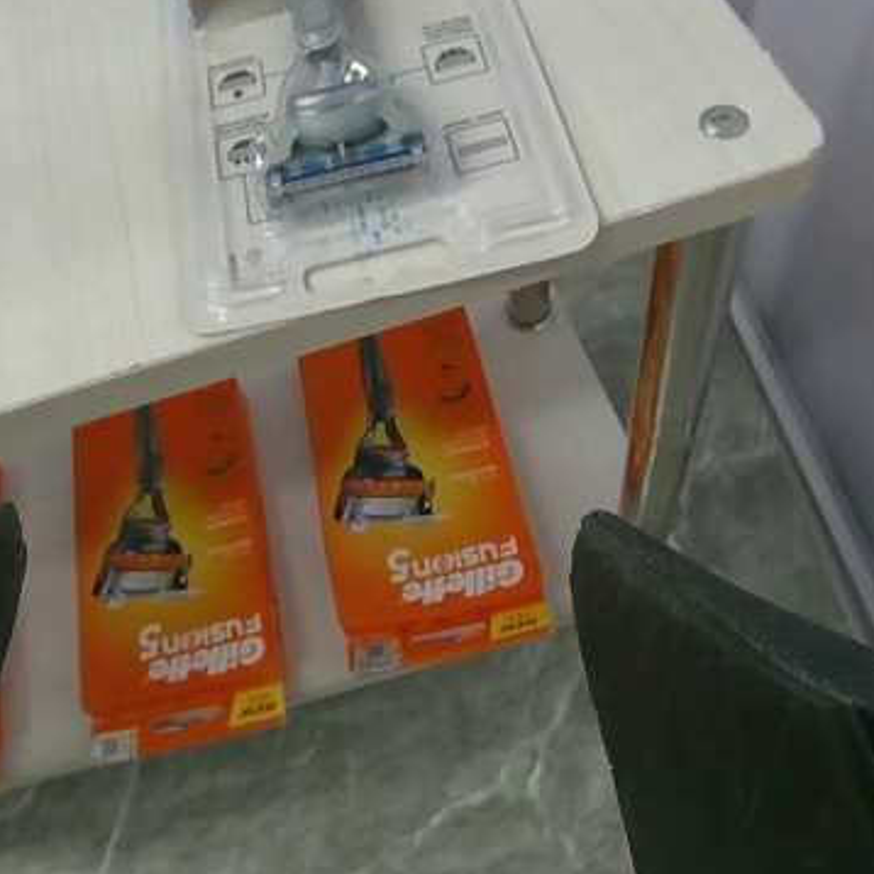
With a left-right mirroring error, which side of the gripper would the orange pack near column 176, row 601 show up on in the camera image, right or left? Format: JSON Answer: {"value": "right"}
To put the orange pack at the image centre by sliding the object itself, should it move right or left? Format: JSON Answer: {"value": "right"}
